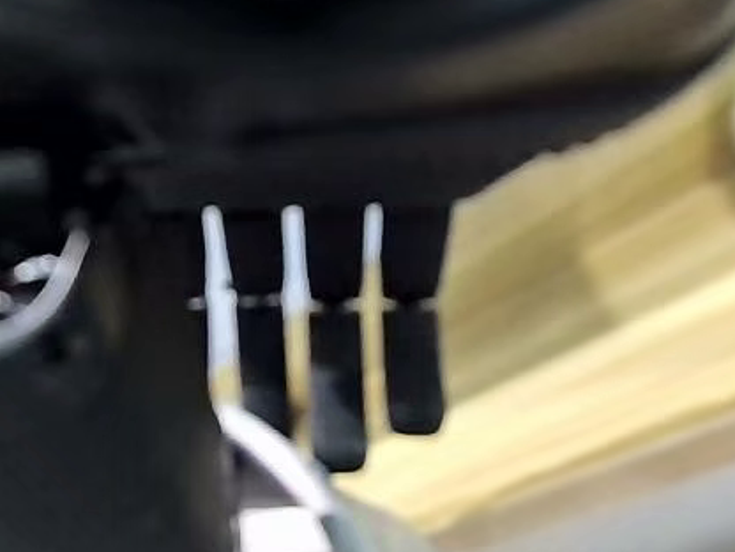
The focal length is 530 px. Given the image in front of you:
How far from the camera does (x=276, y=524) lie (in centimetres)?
9.4

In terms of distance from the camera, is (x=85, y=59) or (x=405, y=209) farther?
(x=405, y=209)

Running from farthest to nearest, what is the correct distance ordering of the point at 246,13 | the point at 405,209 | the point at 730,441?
1. the point at 730,441
2. the point at 405,209
3. the point at 246,13

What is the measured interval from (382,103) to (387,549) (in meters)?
0.08

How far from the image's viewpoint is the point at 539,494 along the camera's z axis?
7.00 inches

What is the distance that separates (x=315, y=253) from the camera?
126mm

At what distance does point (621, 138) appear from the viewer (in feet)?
1.01

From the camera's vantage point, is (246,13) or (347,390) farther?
(347,390)

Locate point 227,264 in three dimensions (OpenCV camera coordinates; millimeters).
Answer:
(-35, -3, 129)

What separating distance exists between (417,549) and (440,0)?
11.1cm

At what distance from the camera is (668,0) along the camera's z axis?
0.05 metres

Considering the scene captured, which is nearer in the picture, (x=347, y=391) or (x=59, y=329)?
(x=59, y=329)

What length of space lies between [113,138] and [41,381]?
0.080 feet

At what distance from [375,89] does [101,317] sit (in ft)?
0.11

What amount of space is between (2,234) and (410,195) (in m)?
0.05

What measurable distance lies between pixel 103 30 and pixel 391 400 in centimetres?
10.3

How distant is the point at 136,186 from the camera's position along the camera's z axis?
6.0 cm

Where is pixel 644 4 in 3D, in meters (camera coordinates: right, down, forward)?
(0.022, -0.022, 0.046)

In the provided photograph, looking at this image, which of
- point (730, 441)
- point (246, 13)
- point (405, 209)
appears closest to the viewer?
point (246, 13)

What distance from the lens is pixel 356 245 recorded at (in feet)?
0.43

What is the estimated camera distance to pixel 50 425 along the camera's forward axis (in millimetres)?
49

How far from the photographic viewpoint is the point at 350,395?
12.7 cm

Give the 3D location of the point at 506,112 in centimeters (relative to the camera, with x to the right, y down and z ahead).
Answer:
(1.3, -1.5, 5.2)
